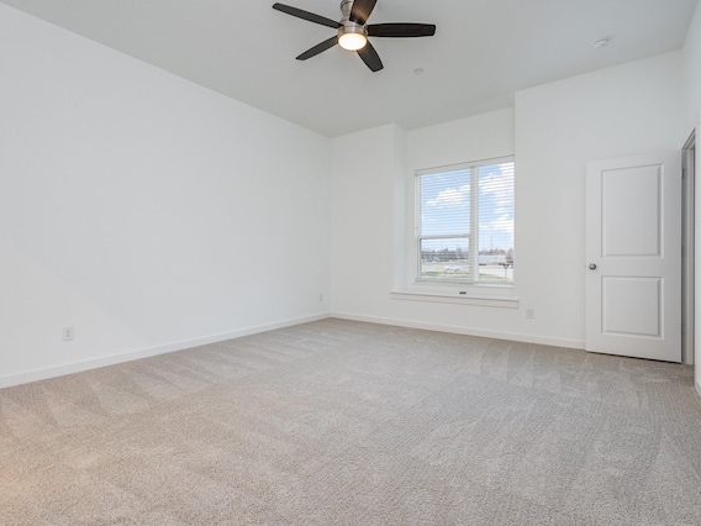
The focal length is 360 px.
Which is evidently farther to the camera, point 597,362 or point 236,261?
point 236,261

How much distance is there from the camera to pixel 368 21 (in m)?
3.05

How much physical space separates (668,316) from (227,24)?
4712 mm

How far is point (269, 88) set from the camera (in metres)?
4.17

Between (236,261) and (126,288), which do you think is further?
(236,261)

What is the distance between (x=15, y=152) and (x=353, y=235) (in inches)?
155

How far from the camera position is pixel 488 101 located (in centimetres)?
447

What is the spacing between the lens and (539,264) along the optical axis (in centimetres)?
419

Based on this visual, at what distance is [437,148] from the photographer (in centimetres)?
528

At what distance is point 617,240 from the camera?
11.9 ft

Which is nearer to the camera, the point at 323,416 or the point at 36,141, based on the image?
the point at 323,416

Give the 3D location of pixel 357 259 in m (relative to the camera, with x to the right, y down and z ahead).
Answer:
(0.11, -0.05, 5.68)

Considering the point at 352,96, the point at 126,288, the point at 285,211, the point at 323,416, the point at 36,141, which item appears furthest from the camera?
the point at 285,211

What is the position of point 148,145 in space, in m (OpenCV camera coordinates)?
(-2.03, -1.19, 3.67)

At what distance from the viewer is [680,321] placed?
11.0 ft

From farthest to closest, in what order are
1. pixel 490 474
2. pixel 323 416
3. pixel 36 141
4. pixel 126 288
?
pixel 126 288 > pixel 36 141 > pixel 323 416 > pixel 490 474

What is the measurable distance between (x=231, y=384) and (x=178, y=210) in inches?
81.5

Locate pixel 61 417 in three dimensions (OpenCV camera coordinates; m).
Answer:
(-1.82, 0.97, 2.29)

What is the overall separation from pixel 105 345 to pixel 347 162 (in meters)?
4.04

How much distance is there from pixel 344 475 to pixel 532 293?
11.1 ft

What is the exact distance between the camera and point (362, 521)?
54.4 inches

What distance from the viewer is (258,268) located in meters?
4.79

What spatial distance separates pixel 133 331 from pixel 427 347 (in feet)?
9.87
